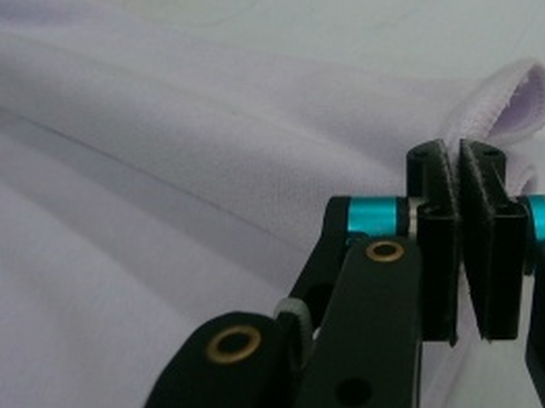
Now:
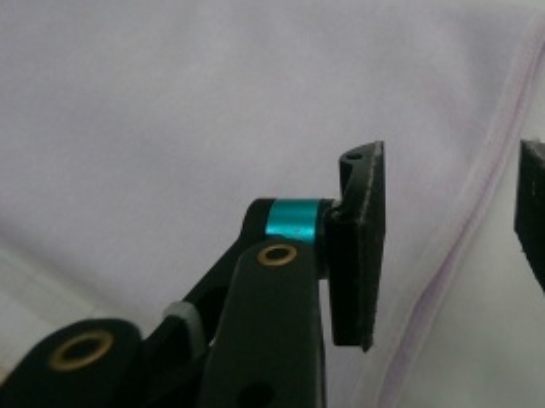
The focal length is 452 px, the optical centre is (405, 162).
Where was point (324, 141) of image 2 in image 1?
hidden
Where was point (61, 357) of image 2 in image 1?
on the gripper
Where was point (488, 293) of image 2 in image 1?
out of view
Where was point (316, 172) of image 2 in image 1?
hidden
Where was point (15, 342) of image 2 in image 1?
out of view
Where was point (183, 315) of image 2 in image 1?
on the gripper
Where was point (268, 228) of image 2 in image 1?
on the gripper
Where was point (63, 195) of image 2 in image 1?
out of view
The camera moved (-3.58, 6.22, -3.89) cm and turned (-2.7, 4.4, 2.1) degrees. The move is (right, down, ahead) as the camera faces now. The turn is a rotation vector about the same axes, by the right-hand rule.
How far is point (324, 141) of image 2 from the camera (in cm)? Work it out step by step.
In image 1: hidden, so can't triangulate
Estimated depth ≈ 20.1 cm
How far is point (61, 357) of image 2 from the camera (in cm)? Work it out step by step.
In image 1: it moves with the camera, so can't triangulate
Estimated depth ≈ 5.0 cm
